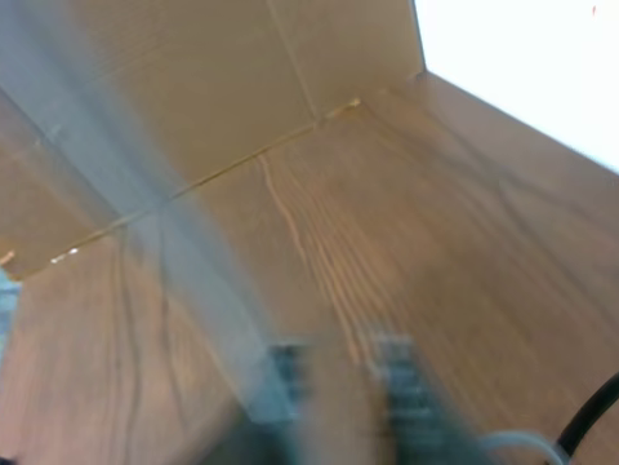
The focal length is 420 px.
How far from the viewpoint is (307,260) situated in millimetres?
524

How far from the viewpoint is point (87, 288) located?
65.2cm

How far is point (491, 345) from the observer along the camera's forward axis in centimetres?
36.5

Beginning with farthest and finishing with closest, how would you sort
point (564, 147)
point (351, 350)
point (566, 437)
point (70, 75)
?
point (70, 75) → point (564, 147) → point (351, 350) → point (566, 437)

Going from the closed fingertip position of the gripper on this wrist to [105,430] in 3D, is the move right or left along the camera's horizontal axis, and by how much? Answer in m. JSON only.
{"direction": "left", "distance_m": 0.224}

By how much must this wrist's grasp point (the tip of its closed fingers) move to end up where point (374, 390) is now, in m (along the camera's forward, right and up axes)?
(0.282, 0.055, -0.109)

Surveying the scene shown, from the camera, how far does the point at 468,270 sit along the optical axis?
428 millimetres

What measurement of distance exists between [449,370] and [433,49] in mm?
546

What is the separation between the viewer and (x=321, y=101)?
28.64 inches

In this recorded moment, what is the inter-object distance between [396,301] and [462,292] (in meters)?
0.067

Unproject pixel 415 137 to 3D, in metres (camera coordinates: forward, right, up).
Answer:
(0.616, 0.159, 0.141)

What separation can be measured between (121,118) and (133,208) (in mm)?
161

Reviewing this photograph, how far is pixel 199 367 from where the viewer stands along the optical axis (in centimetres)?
47.0

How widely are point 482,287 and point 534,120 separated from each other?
26.8 cm

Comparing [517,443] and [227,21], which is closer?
[517,443]

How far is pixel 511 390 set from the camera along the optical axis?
334 mm

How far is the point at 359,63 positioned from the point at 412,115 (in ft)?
0.444

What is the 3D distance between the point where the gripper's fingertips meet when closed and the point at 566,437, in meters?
0.299

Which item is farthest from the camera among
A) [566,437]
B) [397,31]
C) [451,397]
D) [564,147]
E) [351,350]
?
[397,31]

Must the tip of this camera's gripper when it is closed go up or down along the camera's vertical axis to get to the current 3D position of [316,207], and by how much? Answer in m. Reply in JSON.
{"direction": "up", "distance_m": 0.070}

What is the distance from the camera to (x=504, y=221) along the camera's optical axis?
0.452 meters

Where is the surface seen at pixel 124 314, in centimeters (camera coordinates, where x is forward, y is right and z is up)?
(57.9, -25.0, -11.1)

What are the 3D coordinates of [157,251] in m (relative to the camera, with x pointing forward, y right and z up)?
(0.655, -0.232, -0.029)

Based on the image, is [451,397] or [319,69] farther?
[319,69]

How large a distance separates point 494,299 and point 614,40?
0.266 metres

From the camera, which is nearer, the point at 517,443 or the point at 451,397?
the point at 517,443

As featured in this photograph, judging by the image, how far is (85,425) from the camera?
1.550 ft
